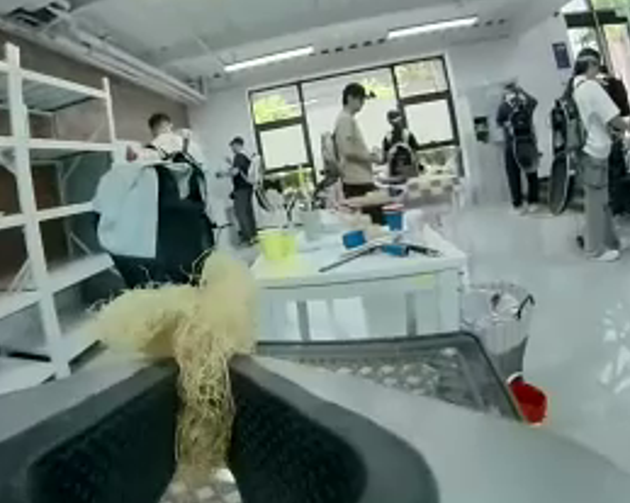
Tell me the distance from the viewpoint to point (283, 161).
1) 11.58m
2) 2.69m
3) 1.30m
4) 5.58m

4)

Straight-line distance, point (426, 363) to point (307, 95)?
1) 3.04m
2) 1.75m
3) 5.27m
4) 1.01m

3)

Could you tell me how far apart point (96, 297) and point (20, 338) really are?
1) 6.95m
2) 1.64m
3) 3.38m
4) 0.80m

4)

